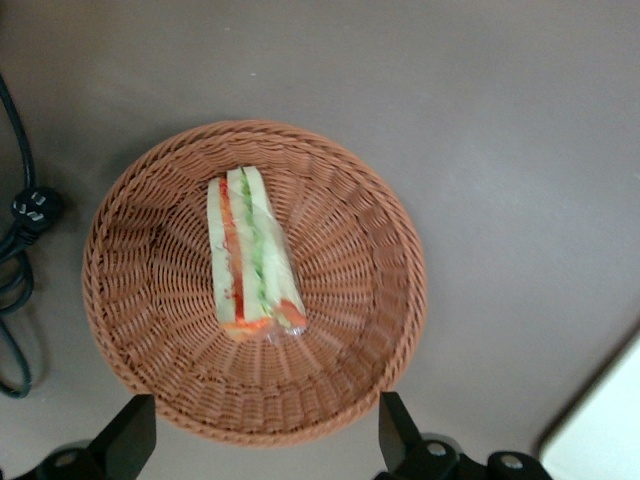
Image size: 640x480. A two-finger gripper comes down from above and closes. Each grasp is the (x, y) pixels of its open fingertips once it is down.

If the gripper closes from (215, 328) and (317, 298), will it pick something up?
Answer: Yes

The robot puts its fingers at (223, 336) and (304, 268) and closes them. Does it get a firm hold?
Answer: Yes

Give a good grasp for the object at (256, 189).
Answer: [[213, 303], [294, 270]]

